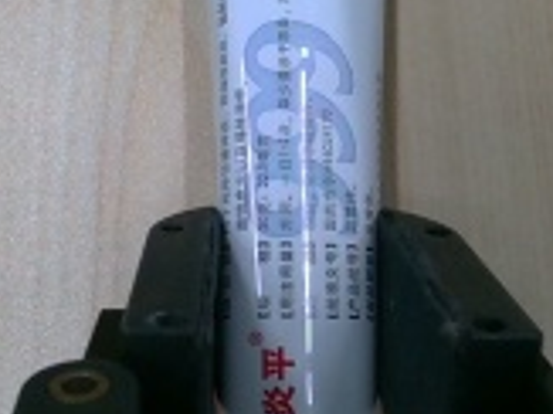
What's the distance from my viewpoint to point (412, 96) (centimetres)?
12.3 cm
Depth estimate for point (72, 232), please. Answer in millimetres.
118 mm
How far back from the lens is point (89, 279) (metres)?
0.116 m
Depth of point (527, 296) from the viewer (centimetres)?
11.8 cm
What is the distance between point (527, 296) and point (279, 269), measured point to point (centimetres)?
5.0 cm
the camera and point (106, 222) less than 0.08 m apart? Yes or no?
No
